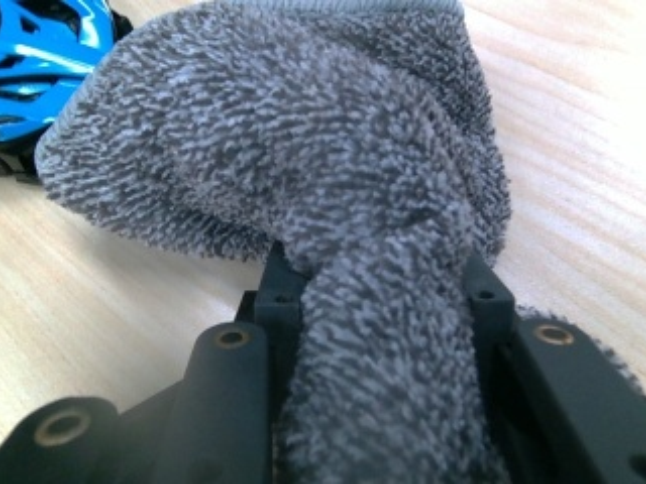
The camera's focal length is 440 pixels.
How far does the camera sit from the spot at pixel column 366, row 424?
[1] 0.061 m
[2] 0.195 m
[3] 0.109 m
[1] 0.061 m
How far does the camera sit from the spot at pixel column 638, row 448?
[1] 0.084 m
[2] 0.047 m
[2] 0.047 m
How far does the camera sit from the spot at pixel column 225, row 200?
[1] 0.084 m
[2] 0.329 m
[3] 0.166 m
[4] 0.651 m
[1] 0.084 m
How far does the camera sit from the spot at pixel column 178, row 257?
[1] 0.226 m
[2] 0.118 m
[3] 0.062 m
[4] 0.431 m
[2] 0.118 m
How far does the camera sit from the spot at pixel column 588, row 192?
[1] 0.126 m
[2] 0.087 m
[1] 0.126 m
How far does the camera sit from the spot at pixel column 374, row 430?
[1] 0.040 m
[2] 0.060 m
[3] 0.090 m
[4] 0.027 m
[2] 0.060 m
